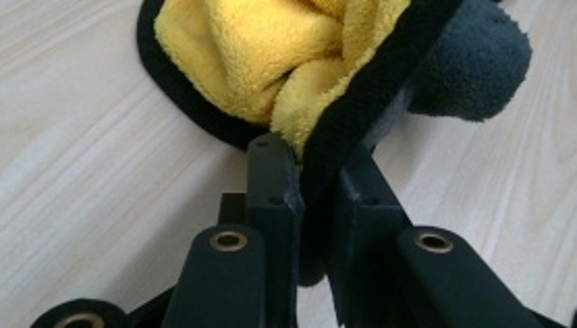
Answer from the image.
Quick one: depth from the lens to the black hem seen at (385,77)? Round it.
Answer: Somewhere near 9 cm.
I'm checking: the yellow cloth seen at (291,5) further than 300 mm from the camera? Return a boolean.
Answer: False
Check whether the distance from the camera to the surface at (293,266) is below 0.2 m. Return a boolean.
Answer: True
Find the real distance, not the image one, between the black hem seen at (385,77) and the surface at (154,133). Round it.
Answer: The distance is about 10 cm.
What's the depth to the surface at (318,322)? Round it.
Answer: Approximately 15 cm.
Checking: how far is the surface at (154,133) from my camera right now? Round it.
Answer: That's 17 cm.
